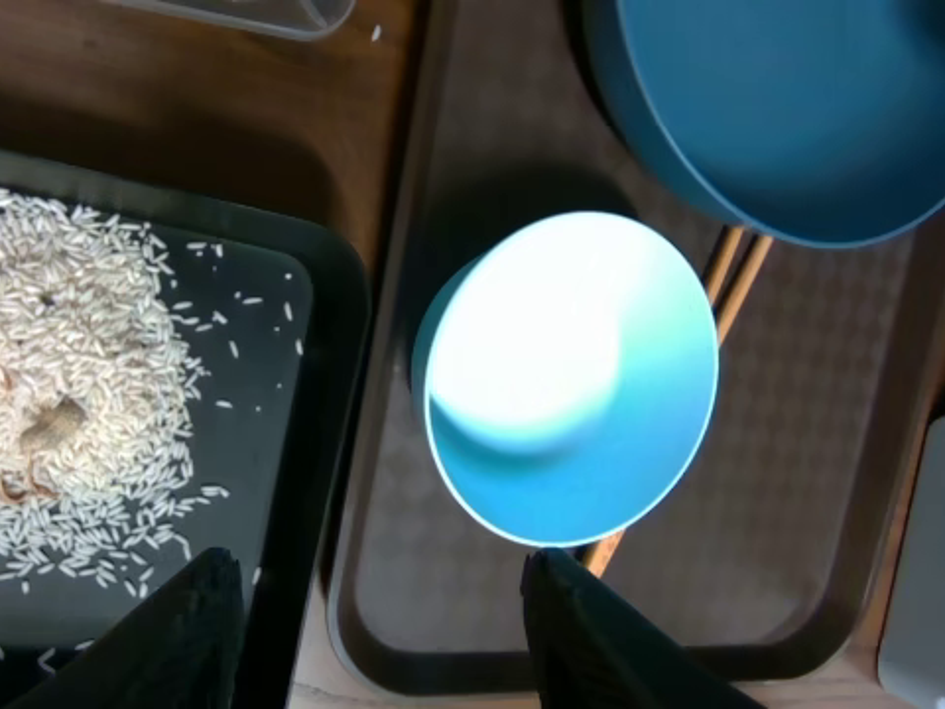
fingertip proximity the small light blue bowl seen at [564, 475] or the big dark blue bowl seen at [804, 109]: the small light blue bowl
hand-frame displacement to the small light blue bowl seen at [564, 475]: right by 0.076 m, down by 0.087 m and forward by 0.143 m
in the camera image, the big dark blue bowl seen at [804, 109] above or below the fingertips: above
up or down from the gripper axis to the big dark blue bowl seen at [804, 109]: up
